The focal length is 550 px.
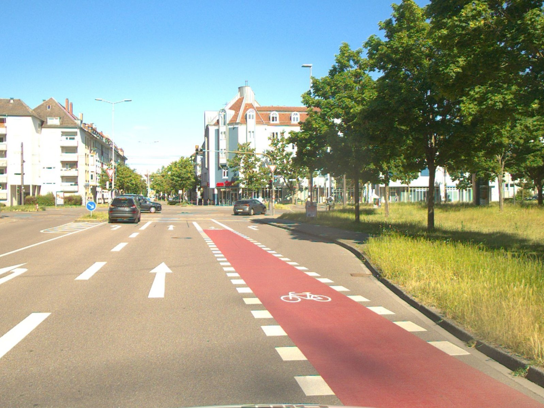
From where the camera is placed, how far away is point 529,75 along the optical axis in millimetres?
13162

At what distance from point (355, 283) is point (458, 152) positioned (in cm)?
1306

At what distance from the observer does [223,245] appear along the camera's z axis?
18.9 meters

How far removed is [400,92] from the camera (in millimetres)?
19779

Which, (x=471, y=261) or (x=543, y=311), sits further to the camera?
(x=471, y=261)

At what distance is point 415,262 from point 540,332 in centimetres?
506

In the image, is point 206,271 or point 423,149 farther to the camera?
point 423,149

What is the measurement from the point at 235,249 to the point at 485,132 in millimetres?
9137

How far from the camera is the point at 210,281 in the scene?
10843mm

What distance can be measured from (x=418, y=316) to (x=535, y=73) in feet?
26.2

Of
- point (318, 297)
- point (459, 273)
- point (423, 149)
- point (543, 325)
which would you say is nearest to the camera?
point (543, 325)

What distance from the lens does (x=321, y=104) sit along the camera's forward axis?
28.7m

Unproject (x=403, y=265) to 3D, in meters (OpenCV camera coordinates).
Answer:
(2.54, 1.14, 10.73)

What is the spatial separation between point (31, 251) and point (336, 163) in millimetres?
16377

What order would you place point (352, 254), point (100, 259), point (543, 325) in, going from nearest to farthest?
point (543, 325)
point (100, 259)
point (352, 254)

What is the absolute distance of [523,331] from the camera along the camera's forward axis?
5728mm

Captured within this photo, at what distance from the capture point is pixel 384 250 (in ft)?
42.6

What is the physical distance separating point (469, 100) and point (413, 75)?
7830mm

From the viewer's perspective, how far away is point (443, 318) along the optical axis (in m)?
7.20

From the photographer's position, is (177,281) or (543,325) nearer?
(543,325)

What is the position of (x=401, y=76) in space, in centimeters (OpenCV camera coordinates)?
(504, -473, 2150)

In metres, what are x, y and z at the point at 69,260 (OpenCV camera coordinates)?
(-5.30, 1.41, 14.22)

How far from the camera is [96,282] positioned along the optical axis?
1047 centimetres
